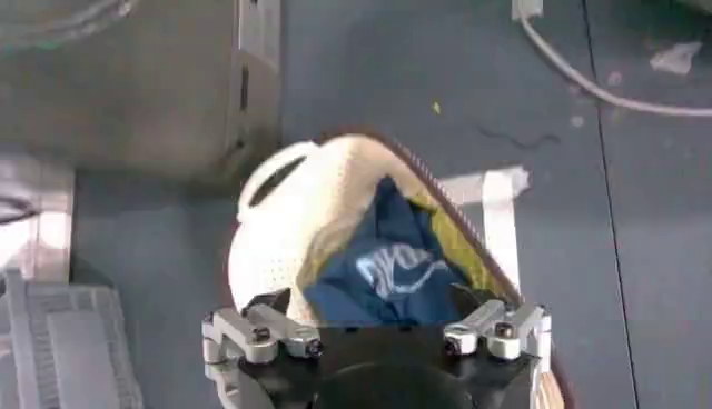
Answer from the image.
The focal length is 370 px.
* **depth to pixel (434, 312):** 60 centimeters.
